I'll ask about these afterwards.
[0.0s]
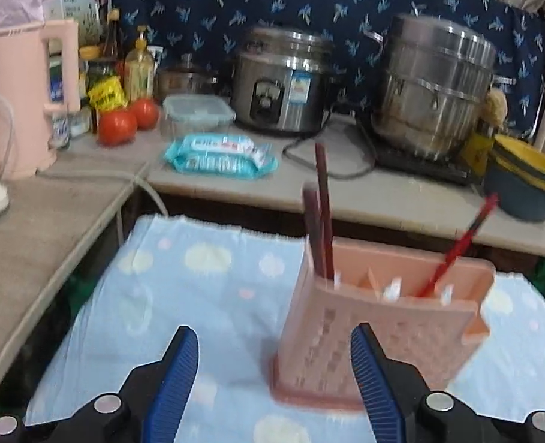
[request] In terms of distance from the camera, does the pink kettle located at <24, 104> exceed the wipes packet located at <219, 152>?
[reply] No
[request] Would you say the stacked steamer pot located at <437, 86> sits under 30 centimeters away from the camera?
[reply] No
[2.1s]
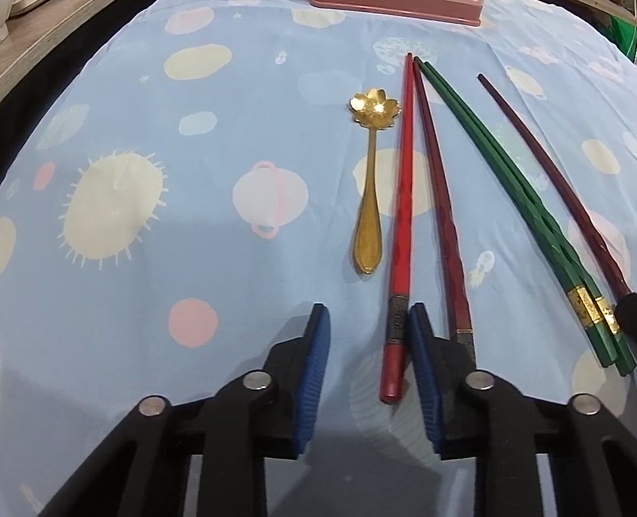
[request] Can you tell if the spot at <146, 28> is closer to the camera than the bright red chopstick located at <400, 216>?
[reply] No
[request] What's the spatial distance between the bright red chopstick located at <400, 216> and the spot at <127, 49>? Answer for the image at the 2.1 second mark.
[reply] About 27.9 centimeters
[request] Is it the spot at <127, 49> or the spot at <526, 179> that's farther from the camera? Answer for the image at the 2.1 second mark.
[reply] The spot at <127, 49>
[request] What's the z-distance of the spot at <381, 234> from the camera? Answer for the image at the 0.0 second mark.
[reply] About 64.8 centimeters
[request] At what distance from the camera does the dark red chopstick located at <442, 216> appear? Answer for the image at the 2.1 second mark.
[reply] About 15.1 centimeters
